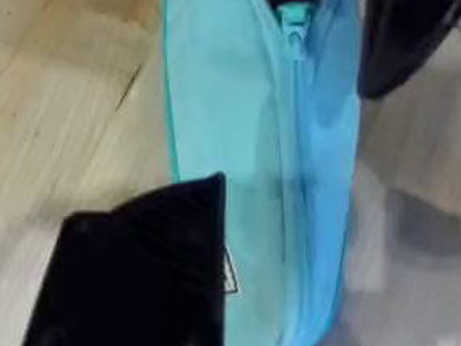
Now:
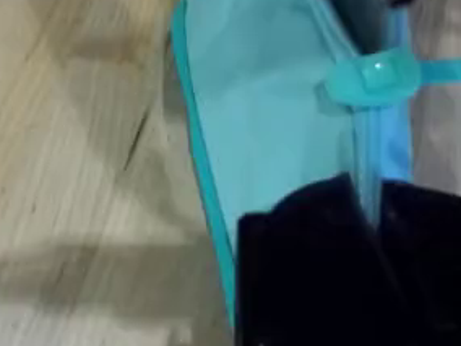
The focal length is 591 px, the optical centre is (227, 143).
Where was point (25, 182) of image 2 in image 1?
[32, 110]
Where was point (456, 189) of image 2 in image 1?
[400, 164]
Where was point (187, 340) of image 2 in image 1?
hidden
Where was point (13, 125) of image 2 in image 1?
[29, 61]
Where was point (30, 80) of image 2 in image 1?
[47, 24]
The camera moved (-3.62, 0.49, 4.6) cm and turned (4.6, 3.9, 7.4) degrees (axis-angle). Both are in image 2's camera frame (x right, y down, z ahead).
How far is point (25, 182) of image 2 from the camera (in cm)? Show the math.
Same point in image 1: (32, 110)
Lens distortion: small
Without the rotation = (32, 110) rotated by (-4.6, -3.9, -7.4) degrees = (-13, 186)
Disparity in x = -13 - 25 = -38 px
Pixels from centre = -13 - 227 = -240 px
Depth = (focal length × move right - pixels from centre × move ahead) / disparity = (591 × (-3.62) - (-240) × 4.6) / (-38) = (-2139.42 - (-1104)) / (-38) = -1035.42 / (-38) = 27.2 cm
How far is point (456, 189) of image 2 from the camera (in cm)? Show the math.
Same point in image 1: (400, 164)
Lens distortion: small
Without the rotation = (400, 164) rotated by (-4.6, -3.9, -7.4) degrees = (362, 191)
Disparity in x = 362 - 456 = -94 px
Pixels from centre = 362 - 227 = 135 px
Depth = (focal length × move right - pixels from centre × move ahead) / disparity = (591 × (-3.62) - 135 × 4.6) / (-94) = (-2139.42 - 621) / (-94) = -2760.42 / (-94) = 29.4 cm
